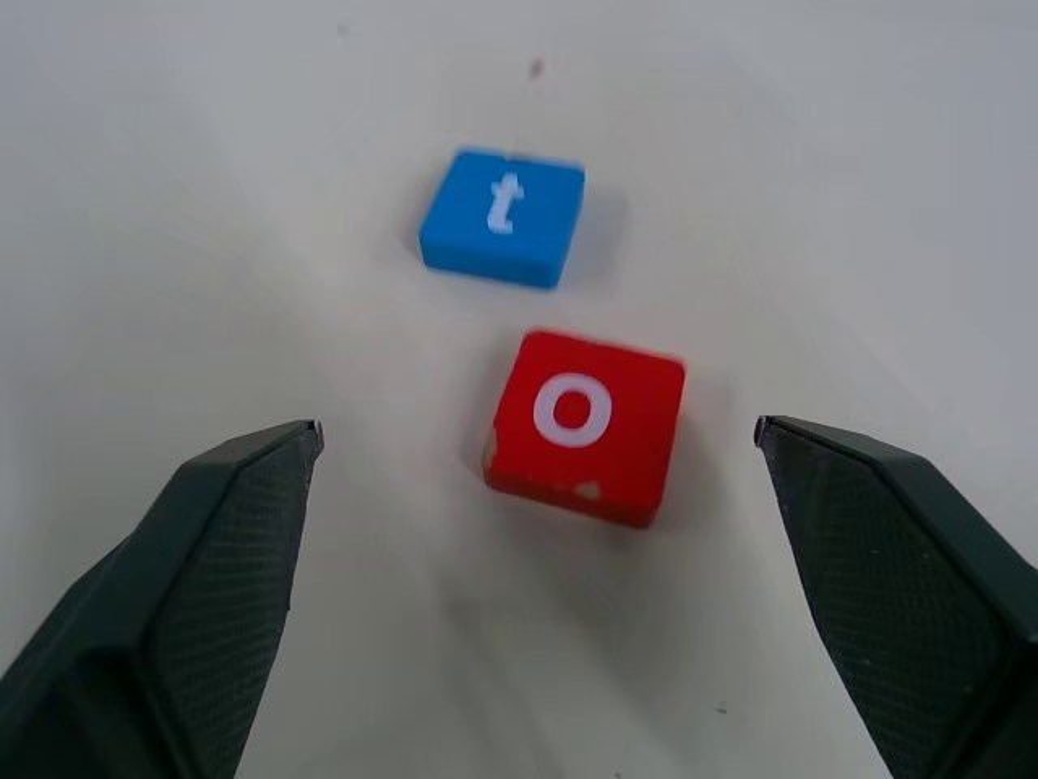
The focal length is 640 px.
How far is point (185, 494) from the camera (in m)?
0.071
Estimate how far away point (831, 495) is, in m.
0.083
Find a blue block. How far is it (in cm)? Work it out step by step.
Location: (503, 215)
Opposite edges: (434, 204), (572, 229)
Span in the image = sqrt((572 - 434)^2 + (229 - 204)^2) = 140 px
Actual span: about 3.1 cm
Distance from the camera = focal length * actual span / span in the image = 640 * 3.1 / 140 = 14.2 cm
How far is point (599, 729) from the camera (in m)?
0.099
